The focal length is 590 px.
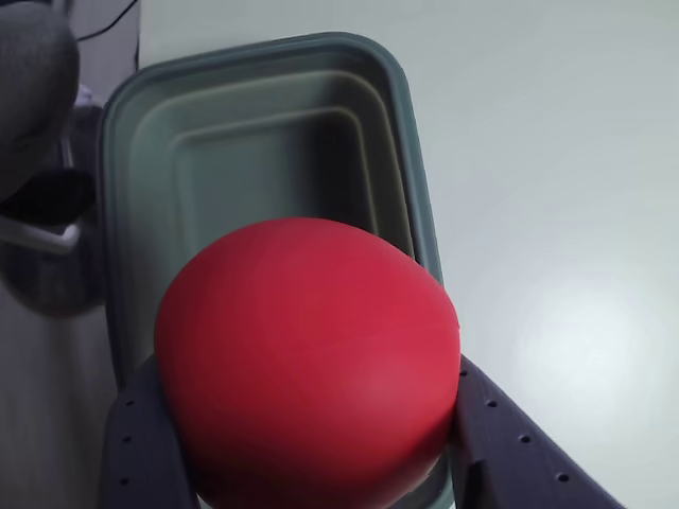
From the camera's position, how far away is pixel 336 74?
209 millimetres

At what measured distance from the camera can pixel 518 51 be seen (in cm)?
29.2

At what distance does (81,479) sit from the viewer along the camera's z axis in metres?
1.067

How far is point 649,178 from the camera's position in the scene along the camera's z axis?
28.0 cm

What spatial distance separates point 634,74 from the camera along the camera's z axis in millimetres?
290

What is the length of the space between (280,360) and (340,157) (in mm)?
171

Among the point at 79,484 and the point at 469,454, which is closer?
the point at 469,454

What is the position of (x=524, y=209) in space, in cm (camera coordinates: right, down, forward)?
(6.9, -2.0, 27.7)

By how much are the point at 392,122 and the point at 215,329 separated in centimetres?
12.8

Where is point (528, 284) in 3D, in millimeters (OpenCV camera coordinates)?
(70, 16, 271)

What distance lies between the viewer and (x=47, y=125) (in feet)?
1.483

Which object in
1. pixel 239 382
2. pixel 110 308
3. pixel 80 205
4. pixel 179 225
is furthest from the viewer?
pixel 80 205

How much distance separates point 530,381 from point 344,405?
19.2cm

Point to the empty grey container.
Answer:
[256,137]

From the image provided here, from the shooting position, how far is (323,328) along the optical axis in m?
0.093

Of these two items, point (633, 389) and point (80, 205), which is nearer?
point (633, 389)

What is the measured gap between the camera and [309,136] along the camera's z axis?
0.808ft

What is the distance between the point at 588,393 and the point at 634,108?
0.511ft

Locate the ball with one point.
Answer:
[308,361]
